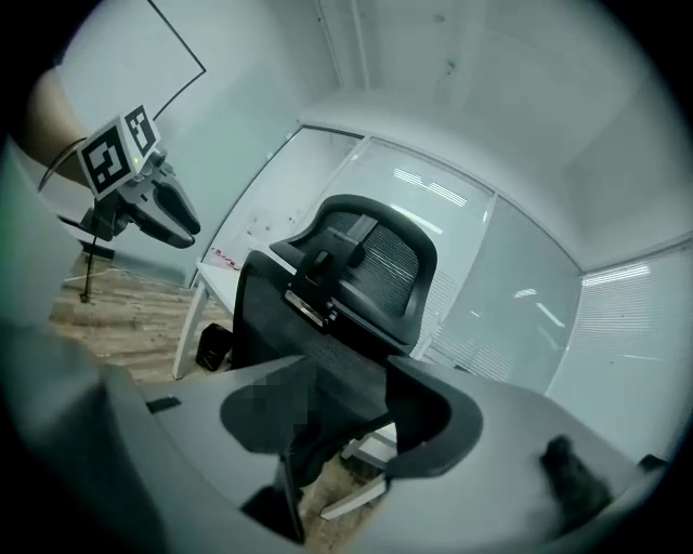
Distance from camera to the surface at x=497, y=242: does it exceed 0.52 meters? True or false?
True
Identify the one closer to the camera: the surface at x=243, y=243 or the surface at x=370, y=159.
The surface at x=370, y=159 is the nearer one.
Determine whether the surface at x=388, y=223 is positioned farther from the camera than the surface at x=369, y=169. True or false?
False
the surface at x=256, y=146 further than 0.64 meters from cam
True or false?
True
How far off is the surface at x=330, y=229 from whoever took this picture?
0.23 meters or so.
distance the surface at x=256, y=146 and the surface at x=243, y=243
Just about 1.33 meters.
